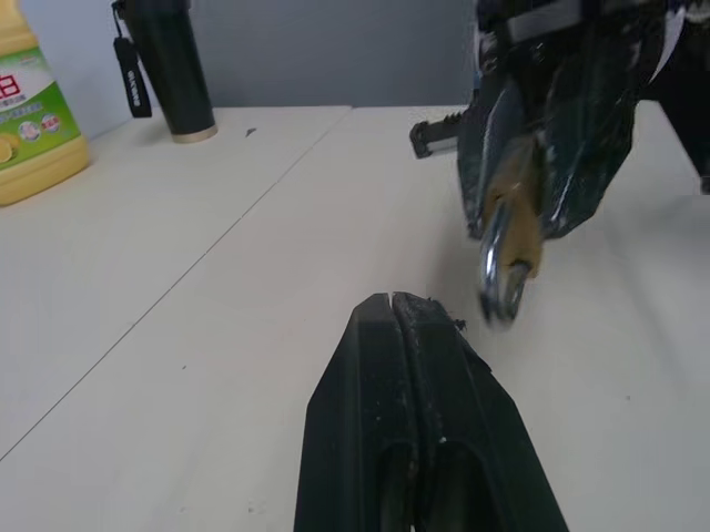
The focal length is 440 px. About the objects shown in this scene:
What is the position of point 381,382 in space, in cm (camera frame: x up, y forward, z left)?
(-1.7, 6.5, -0.4)

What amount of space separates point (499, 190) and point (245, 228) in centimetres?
30.0

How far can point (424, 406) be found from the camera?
62mm

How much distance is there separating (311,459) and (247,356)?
0.673 feet

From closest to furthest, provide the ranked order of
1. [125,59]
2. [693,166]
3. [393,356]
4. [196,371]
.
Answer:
[393,356], [196,371], [693,166], [125,59]

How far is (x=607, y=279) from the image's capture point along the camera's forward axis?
0.882ft

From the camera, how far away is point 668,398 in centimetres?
20.2

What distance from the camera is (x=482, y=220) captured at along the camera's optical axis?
0.102 meters

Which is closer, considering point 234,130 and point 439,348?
point 439,348

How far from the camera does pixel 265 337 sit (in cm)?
26.7

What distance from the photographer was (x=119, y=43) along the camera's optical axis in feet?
1.604

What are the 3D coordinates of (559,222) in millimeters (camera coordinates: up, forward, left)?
(11, 102, -48)

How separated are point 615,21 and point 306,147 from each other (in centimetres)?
41.5

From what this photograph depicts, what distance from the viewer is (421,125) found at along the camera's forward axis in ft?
0.529

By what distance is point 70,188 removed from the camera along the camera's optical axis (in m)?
0.492

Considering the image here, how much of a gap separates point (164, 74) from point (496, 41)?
0.491 m

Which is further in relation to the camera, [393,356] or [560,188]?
[560,188]

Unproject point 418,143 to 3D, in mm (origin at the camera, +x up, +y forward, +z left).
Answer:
(46, 161, -23)

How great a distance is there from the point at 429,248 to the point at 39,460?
0.850ft

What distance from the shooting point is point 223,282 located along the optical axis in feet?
1.041

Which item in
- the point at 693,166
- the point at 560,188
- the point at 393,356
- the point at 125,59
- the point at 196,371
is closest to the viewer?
the point at 393,356

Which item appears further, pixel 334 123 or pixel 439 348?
pixel 334 123

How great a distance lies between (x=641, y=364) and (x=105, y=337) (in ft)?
1.030
